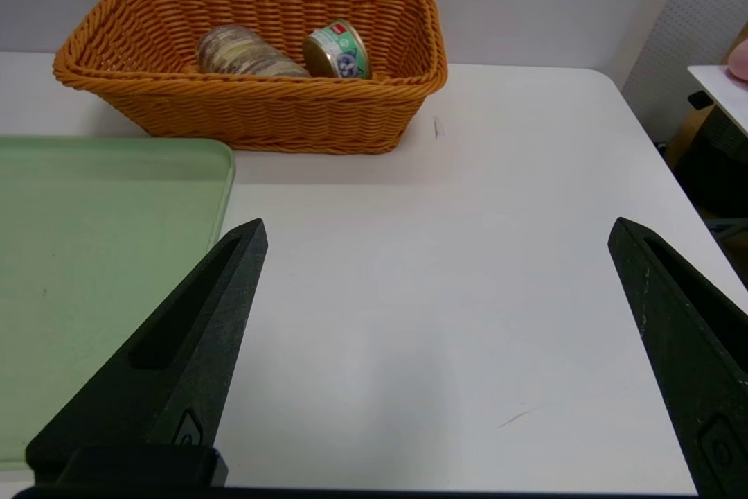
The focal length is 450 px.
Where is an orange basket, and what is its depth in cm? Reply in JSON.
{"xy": [125, 57], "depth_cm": 39.6}
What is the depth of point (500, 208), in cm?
38.5
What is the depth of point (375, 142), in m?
0.402
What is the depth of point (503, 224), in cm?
37.2
